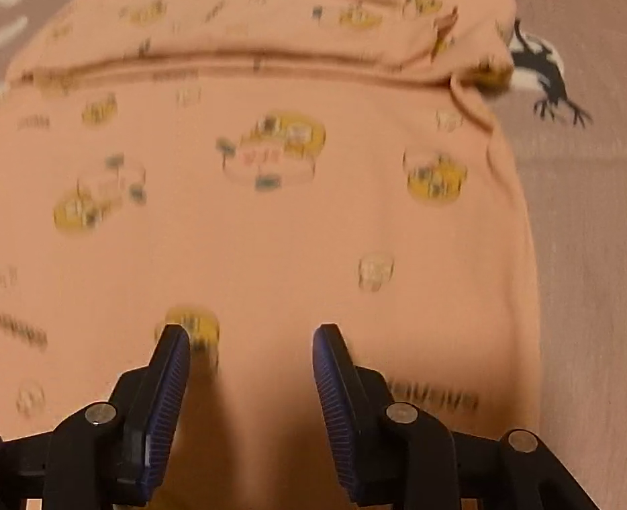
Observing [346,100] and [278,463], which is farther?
[346,100]

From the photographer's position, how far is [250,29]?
0.221m

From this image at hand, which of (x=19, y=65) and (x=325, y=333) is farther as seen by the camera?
(x=19, y=65)

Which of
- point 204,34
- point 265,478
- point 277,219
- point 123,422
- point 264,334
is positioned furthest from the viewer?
point 204,34

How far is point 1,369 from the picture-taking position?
0.405 feet

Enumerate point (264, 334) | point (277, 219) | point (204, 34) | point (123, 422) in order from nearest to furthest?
point (123, 422)
point (264, 334)
point (277, 219)
point (204, 34)

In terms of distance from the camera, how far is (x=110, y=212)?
0.162 metres

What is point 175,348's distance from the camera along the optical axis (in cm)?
10.3

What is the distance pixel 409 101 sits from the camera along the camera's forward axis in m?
0.184

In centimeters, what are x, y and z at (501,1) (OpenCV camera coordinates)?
(13.1, -16.1, 21.6)

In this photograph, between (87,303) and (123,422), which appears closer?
(123,422)

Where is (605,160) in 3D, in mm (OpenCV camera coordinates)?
(143, -41, 159)

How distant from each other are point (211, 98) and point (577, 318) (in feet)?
0.632

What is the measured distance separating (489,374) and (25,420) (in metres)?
0.157

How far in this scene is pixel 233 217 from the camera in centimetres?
15.6

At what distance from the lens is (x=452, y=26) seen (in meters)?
0.201

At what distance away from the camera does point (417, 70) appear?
18.9cm

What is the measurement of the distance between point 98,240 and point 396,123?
0.138 meters

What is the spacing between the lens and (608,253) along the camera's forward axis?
13.5 centimetres

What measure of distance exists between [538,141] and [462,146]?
1.68 inches

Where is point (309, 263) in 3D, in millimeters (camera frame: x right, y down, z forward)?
(-1, 3, 143)

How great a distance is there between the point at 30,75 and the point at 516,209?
12.78 inches
